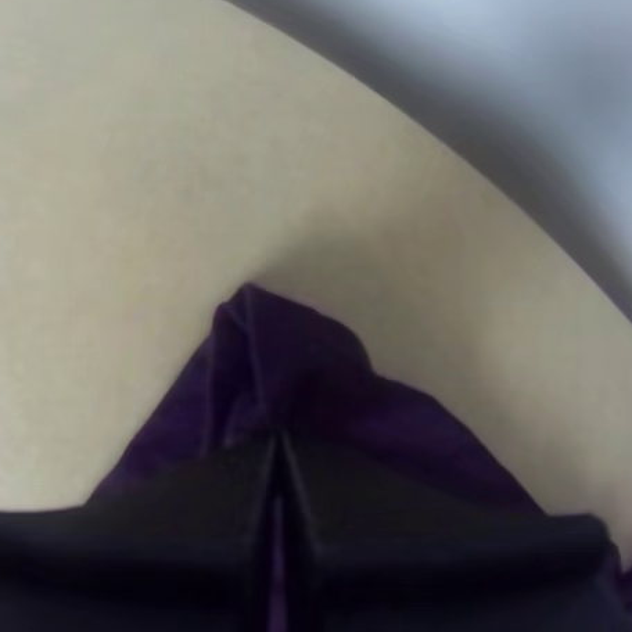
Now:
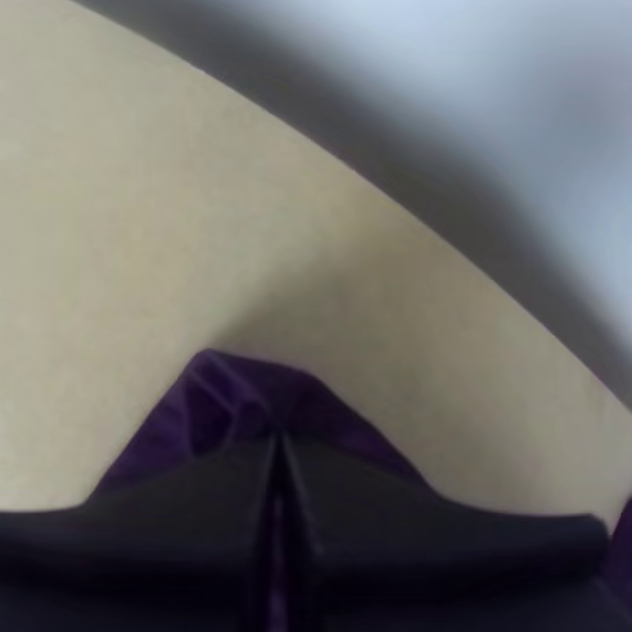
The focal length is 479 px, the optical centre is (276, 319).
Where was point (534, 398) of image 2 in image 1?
[586, 357]
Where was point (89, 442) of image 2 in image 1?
[111, 406]
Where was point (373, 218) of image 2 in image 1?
[418, 158]
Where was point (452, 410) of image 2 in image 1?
[508, 368]
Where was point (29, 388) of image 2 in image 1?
[41, 345]
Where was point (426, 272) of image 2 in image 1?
[475, 218]
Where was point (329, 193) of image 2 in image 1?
[370, 130]
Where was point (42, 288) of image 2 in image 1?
[55, 232]
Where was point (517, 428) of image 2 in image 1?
[571, 389]
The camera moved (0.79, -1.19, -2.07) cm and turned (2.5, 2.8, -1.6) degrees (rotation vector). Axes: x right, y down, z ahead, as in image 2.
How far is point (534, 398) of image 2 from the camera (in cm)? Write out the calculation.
Match in image 1: (586, 357)
Lens distortion: too large to triangulate
Depth ~ 27.1 cm
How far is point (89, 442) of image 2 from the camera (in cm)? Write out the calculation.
Match in image 1: (111, 406)
Lens distortion: too large to triangulate
Depth ~ 15.0 cm
